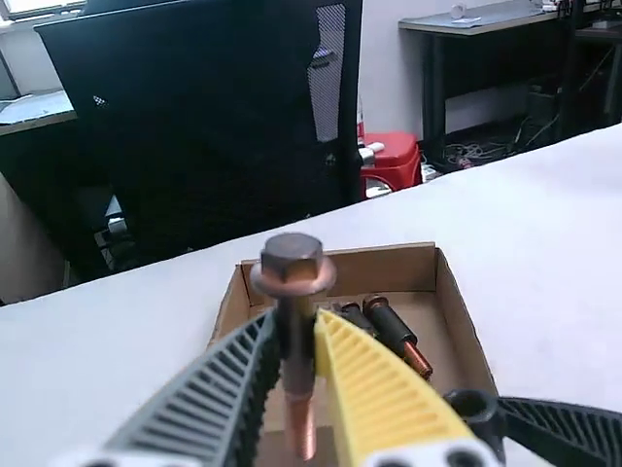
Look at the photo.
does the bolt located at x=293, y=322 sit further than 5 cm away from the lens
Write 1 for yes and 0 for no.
1
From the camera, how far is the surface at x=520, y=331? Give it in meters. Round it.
~0.34 m
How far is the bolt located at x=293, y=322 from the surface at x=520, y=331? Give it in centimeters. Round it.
~28 cm
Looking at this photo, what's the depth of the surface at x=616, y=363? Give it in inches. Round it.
~12 in
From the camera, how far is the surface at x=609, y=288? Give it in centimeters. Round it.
~39 cm
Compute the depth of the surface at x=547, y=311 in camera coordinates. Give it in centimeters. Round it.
~36 cm
